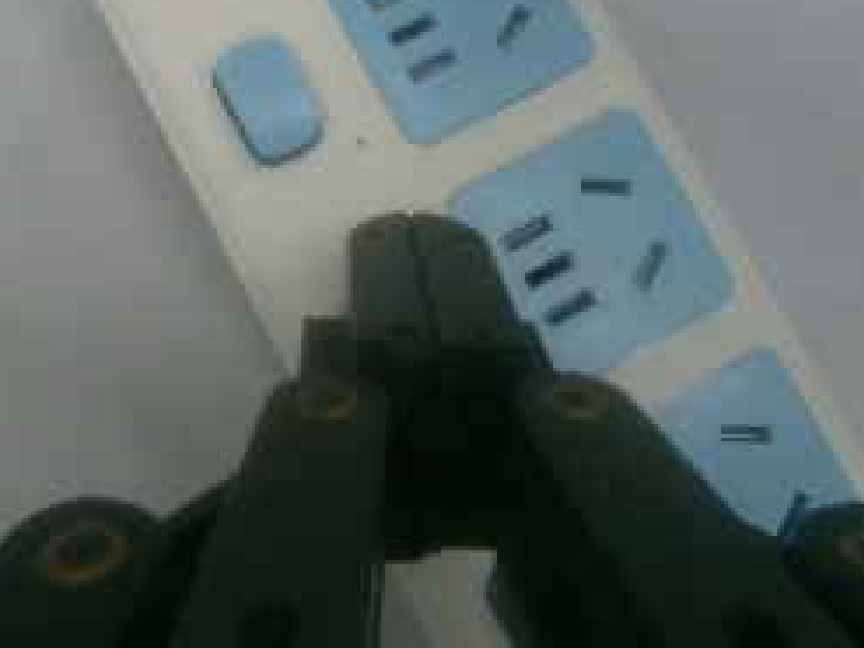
Q1. Moving the blue switch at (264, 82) the greatest distance sideways to touch a side border, which border, right or left, would it touch?
A1. right

Q2. Would you need to subtract from the blue switch's x-coordinate to reach the centre's x?
A2. no

